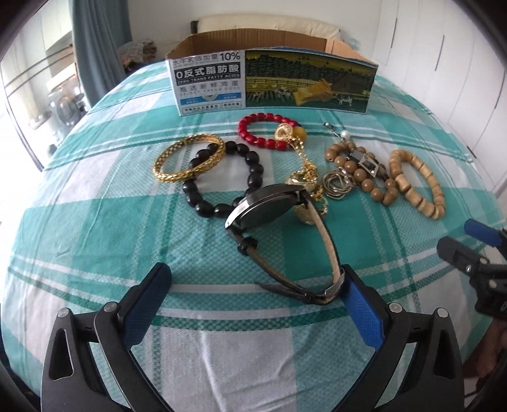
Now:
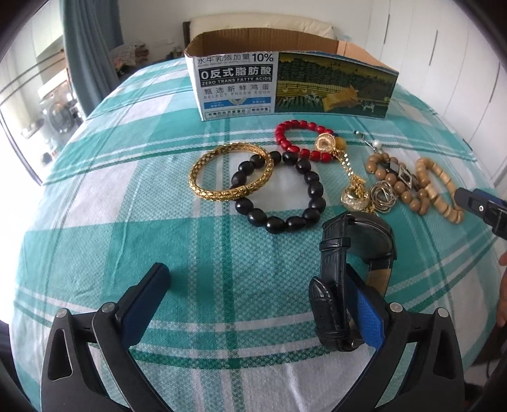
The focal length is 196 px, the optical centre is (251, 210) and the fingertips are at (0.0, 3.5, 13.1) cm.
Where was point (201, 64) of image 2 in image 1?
[175, 66]
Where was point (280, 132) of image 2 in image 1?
[243, 124]
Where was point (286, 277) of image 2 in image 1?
[214, 249]
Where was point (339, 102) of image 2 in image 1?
[312, 95]
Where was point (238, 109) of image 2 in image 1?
[211, 104]
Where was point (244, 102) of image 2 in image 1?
[216, 98]
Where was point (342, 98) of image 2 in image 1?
[315, 92]
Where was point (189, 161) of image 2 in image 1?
[160, 150]
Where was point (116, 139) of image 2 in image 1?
[108, 132]
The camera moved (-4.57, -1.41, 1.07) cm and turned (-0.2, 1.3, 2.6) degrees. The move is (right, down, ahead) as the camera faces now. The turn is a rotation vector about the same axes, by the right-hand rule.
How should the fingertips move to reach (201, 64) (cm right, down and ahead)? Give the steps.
Match in image 1: (175, 66)
Lens distortion: too large to triangulate
Depth ≈ 14.9 cm
Right of the camera ≈ -5.0 cm
Down from the camera ≈ -14.3 cm
From the fingertips = (right, down, depth) - fingertips = (-5.0, -14.3, 14.9) - (0.0, 3.5, 13.1) = (-5.0, -17.8, 1.8) cm
Would closing now pinch that exact spot? no
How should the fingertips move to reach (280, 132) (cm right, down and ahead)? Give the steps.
Match in image 1: (243, 124)
Lens distortion: too large to triangulate
Depth ≈ 17.8 cm
Right of the camera ≈ 2.8 cm
Down from the camera ≈ -7.5 cm
From the fingertips = (right, down, depth) - fingertips = (2.8, -7.5, 17.8) - (0.0, 3.5, 13.1) = (2.8, -11.0, 4.7) cm
Would closing now pinch that exact spot? no
